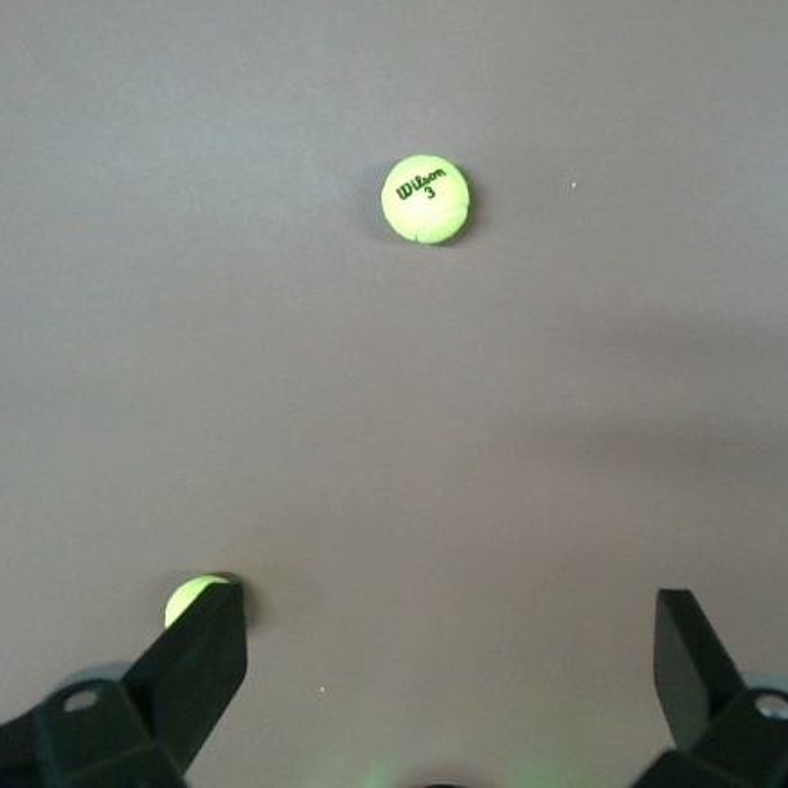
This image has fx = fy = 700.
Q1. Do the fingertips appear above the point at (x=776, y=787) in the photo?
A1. yes

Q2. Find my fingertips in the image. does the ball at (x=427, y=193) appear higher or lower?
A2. higher

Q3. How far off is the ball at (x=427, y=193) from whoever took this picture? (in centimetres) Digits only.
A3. 53.1

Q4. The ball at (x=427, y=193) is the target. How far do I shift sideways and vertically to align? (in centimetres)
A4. left by 4.2 and up by 15.9

